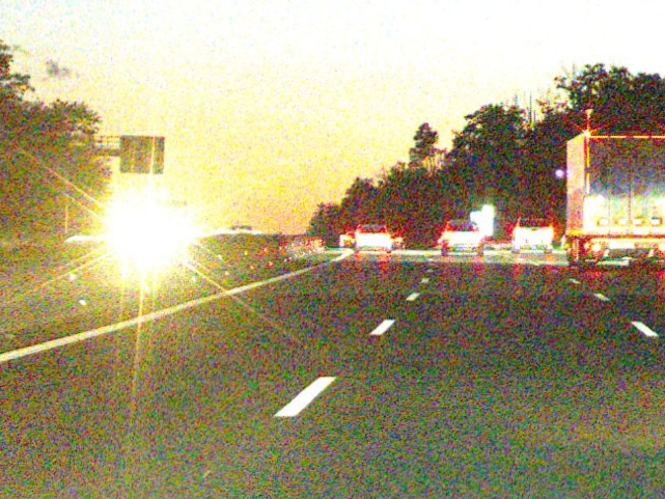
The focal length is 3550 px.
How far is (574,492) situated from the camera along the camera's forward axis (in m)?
19.0

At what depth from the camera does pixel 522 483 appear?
19.3m

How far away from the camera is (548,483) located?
1930 centimetres

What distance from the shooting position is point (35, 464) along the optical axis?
2095 centimetres

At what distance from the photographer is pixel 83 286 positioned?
2036 inches

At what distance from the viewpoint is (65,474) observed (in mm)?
19922

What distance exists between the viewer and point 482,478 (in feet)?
64.9

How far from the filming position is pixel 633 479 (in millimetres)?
19758

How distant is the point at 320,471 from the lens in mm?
20120
